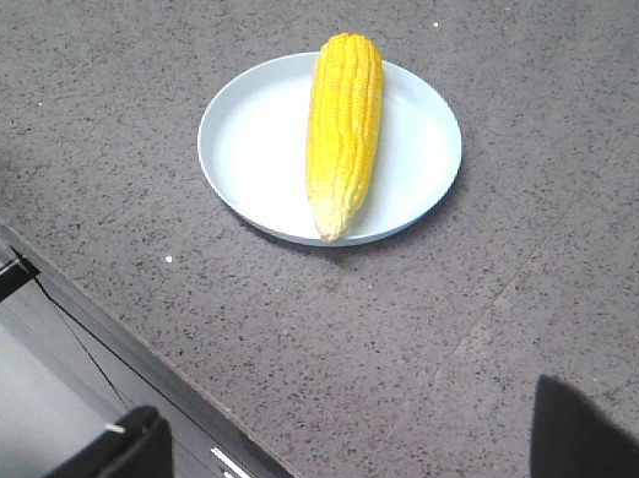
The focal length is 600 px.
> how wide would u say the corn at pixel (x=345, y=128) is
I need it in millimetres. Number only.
49
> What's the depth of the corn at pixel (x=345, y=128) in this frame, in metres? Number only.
0.387
